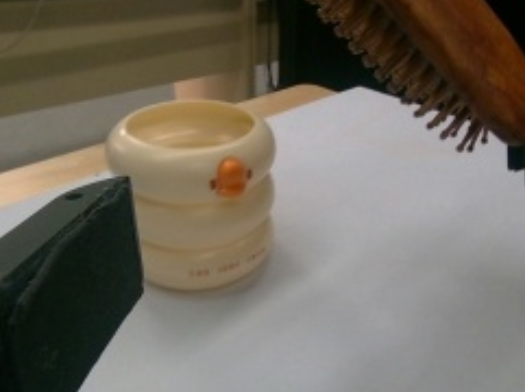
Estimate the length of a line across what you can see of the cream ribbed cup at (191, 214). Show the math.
True size: about 12.8 cm
Endpoints: (191, 99), (191, 290)
Apparent size = 290 - 99 = 191 px
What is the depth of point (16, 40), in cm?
135.5
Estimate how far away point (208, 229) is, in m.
0.28
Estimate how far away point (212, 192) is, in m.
0.26
